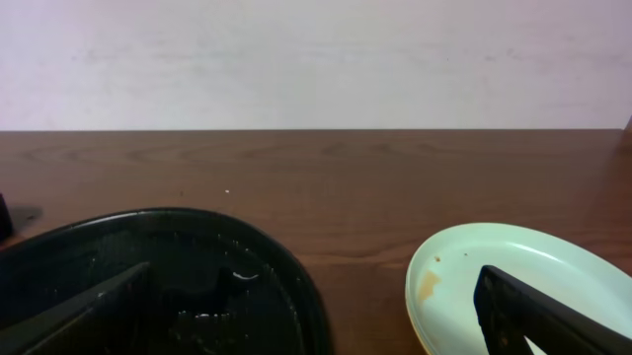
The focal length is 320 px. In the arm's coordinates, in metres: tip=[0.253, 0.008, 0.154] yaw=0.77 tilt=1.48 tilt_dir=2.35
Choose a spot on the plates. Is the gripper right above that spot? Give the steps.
Plates: pixel (316, 325)
Spot straight below the gripper: below the picture
Error right in the picture ≈ -0.007 m
Error up in the picture ≈ 0.096 m
Picture right, in the arm's axes = (cos(yaw), sin(yaw)) = (cos(0.77), sin(0.77)) = (0.718, 0.696)
Picture up, in the arm's axes = (-sin(yaw), cos(yaw)) = (-0.696, 0.718)
Move = error right · picture right + error up · picture up = -0.007 · (0.718, 0.696) + 0.096 · (-0.696, 0.718) = (-0.072, 0.064) m
New position = tip + move = (0.253, 0.008) + (-0.072, 0.064) = (0.181, 0.072) m
Length of the move = √((-0.072)² + 0.064²) = 0.096 m
Lined up (within 0.02 m)? 0.096 ≥ 0.02, so no
